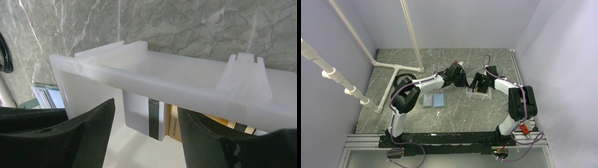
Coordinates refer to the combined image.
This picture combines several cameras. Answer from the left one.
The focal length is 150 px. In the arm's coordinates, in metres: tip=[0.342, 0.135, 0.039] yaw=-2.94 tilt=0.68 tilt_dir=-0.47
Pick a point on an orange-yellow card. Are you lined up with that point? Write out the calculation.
Orange-yellow card: at (172, 121)
Spot straight below the gripper: (146, 101)
Error right in the image ≈ 0.024 m
Error up in the image ≈ -0.022 m
Image right, in the arm's axes = (cos(yaw), sin(yaw)) = (cos(-2.94), sin(-2.94)) = (-0.980, -0.200)
Image up, in the arm's axes = (-sin(yaw), cos(yaw)) = (0.200, -0.980)
Move = error right × image right + error up × image up = 0.024 × (-0.980, -0.200) + (-0.022) × (0.200, -0.980) = (-0.028, 0.017) m
Target = tip + move = (0.342, 0.135) + (-0.028, 0.017) = (0.314, 0.152) m
Length of the move = √((-0.028)² + 0.017²) = 0.033 m
Lined up (within 0.02 m)? 0.033 ≥ 0.02, so no
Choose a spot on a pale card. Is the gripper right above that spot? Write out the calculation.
Pale card: at (140, 115)
Spot straight below the gripper: (146, 101)
Error right in the image ≈ -0.010 m
Error up in the image ≈ -0.022 m
Image right, in the arm's axes = (cos(yaw), sin(yaw)) = (cos(-2.94), sin(-2.94)) = (-0.980, -0.200)
Image up, in the arm's axes = (-sin(yaw), cos(yaw)) = (0.200, -0.980)
Move = error right × image right + error up × image up = -0.010 × (-0.980, -0.200) + (-0.022) × (0.200, -0.980) = (0.005, 0.024) m
Target = tip + move = (0.342, 0.135) + (0.005, 0.024) = (0.347, 0.159) m
Length of the move = √(0.005² + 0.024²) = 0.025 m
Lined up (within 0.02 m)? 0.025 ≥ 0.02, so no
